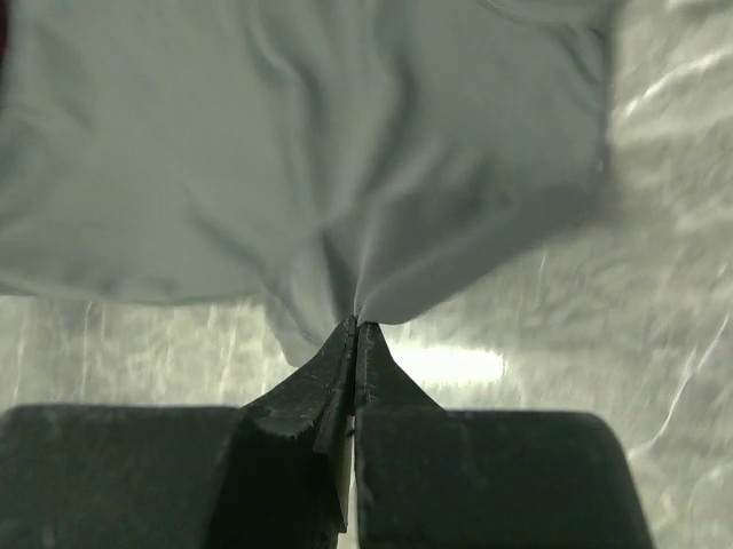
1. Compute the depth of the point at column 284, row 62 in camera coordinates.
The point at column 284, row 62 lies at roughly 32.3 cm from the camera.
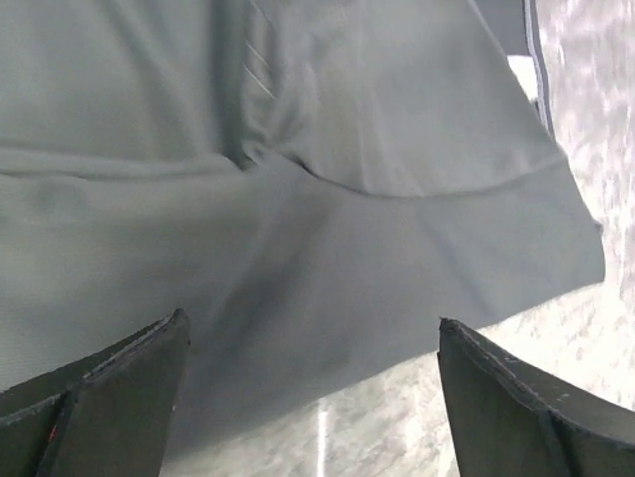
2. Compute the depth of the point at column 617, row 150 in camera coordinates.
The point at column 617, row 150 lies at roughly 32.6 cm from the camera.
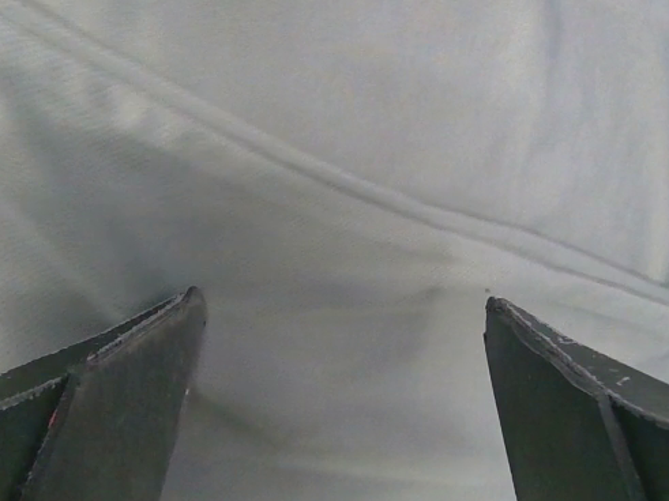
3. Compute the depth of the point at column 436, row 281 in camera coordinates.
The point at column 436, row 281 lies at roughly 19.7 cm from the camera.
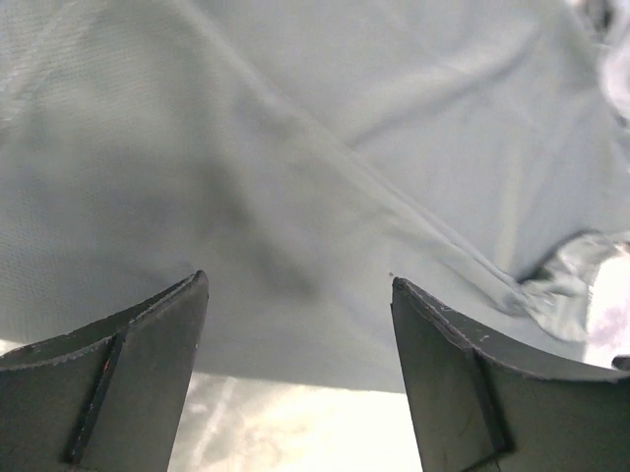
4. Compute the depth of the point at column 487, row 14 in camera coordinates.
The point at column 487, row 14 lies at roughly 25.7 cm from the camera.
